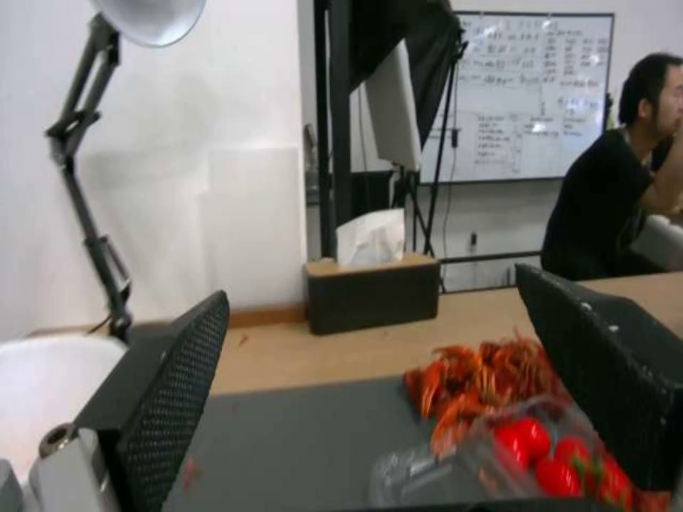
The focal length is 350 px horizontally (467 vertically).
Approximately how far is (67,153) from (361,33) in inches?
24.81

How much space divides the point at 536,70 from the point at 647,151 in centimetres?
111.2

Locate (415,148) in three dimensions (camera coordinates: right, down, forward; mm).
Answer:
(254, -274, 1131)

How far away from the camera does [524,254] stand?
9.248ft

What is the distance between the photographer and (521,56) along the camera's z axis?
2.337m

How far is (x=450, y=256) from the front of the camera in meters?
2.757

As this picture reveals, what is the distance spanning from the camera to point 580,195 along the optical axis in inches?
63.48

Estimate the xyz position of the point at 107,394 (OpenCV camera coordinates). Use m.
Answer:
(-0.051, 0.023, 0.077)

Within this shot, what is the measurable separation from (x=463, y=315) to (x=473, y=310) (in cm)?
3.1

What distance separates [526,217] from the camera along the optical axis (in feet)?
9.095

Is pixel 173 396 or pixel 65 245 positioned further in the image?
pixel 65 245

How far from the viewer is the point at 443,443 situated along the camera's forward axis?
32.1cm

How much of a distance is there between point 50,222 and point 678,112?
200.9cm

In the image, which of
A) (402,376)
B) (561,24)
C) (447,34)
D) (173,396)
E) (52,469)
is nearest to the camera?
(52,469)

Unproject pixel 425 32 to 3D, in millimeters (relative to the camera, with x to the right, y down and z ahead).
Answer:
(289, -568, 1144)

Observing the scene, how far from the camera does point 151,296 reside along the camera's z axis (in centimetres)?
62.3

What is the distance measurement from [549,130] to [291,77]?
251.4 cm

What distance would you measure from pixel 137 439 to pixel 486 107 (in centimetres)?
265.9

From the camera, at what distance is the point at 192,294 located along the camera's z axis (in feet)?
2.067

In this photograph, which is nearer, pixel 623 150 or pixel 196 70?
pixel 196 70

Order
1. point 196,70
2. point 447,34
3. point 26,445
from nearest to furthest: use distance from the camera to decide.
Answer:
point 26,445 < point 196,70 < point 447,34

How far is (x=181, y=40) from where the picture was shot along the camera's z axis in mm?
557

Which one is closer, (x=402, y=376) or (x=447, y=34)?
(x=402, y=376)
